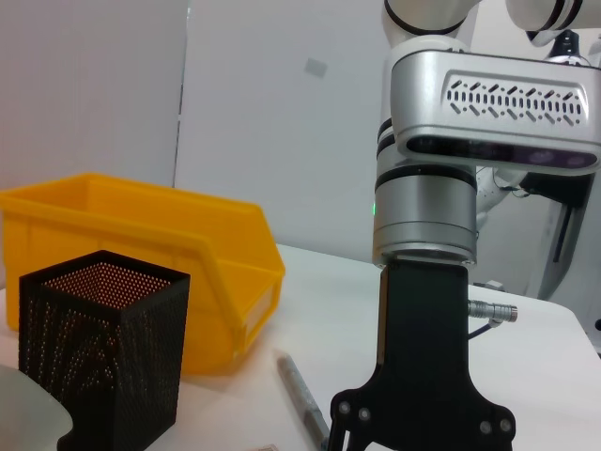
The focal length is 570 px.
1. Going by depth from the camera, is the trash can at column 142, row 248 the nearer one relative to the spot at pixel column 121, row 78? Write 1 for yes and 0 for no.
1
